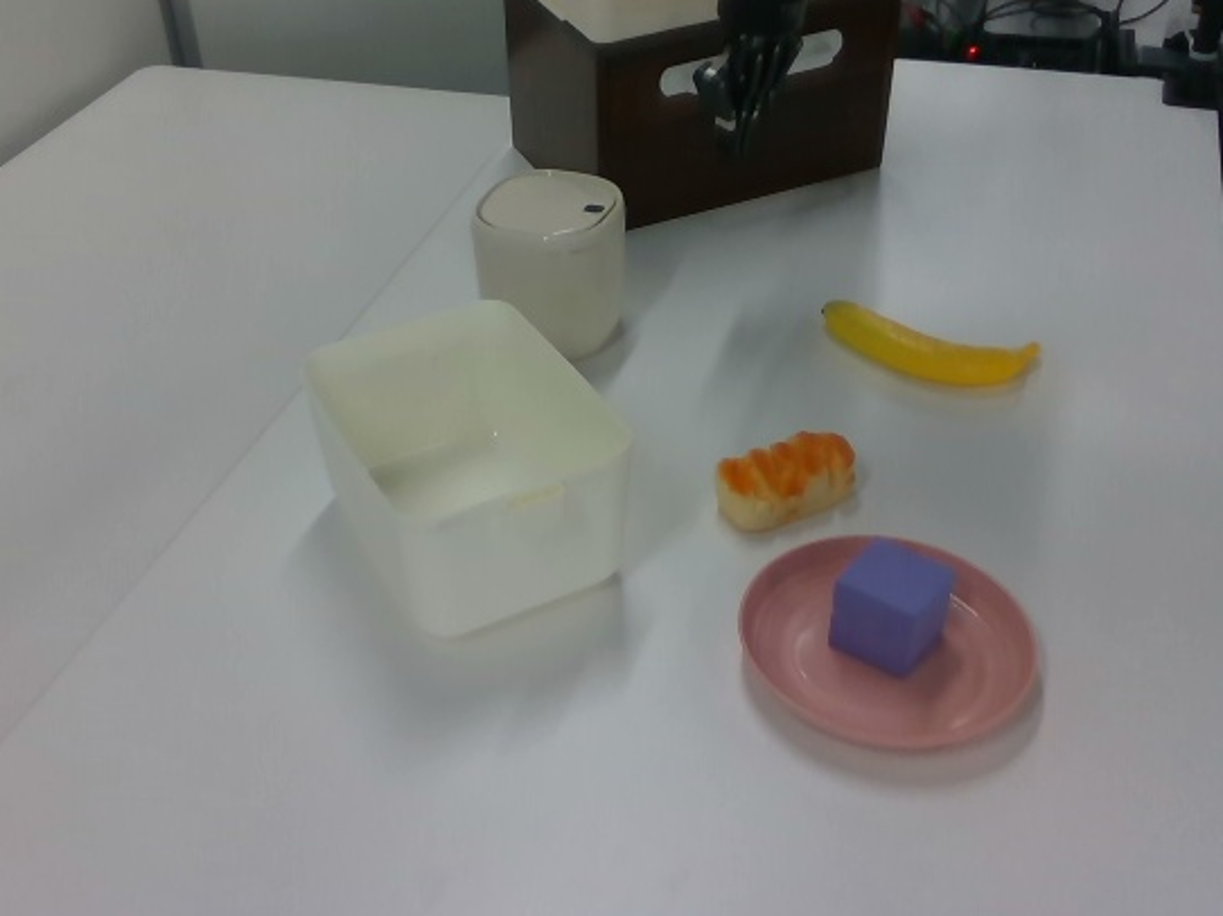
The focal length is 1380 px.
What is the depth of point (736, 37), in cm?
117.5
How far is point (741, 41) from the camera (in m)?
1.177
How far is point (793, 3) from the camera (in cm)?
115.0
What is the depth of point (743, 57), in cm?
119.1
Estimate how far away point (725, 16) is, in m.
1.176
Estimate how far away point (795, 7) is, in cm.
115.6
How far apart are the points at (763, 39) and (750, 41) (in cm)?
2.1
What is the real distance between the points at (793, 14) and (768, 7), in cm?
2.5
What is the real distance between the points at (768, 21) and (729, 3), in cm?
3.7
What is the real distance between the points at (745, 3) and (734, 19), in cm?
1.8
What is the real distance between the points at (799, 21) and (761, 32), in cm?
3.7
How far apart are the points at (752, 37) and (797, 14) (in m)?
0.042
